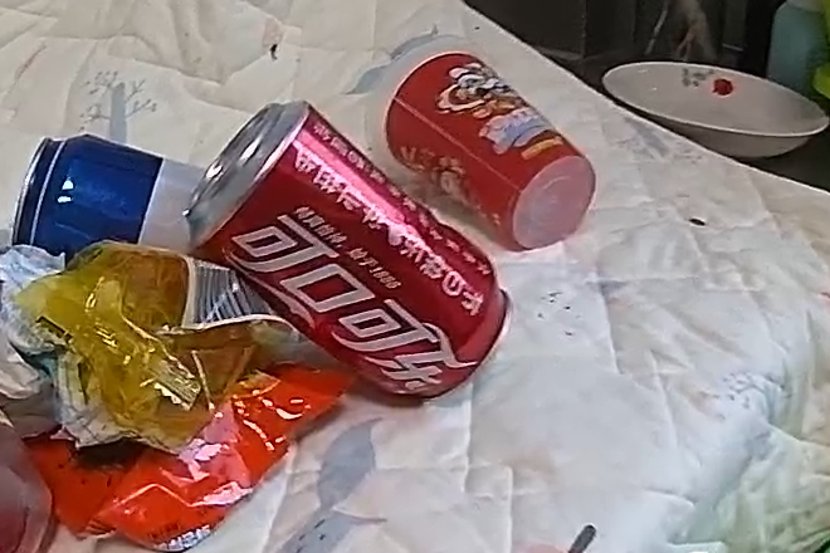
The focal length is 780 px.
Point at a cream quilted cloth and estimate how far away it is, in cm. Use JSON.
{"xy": [472, 499], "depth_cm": 25.7}
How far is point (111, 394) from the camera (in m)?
0.214
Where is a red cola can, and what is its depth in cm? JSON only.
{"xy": [346, 260], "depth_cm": 25.2}
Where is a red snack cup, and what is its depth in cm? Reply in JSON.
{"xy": [484, 147], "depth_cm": 37.4}
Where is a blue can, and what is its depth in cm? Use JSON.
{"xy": [94, 197], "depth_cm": 28.6}
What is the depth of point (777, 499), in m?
0.328
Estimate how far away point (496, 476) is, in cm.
26.5
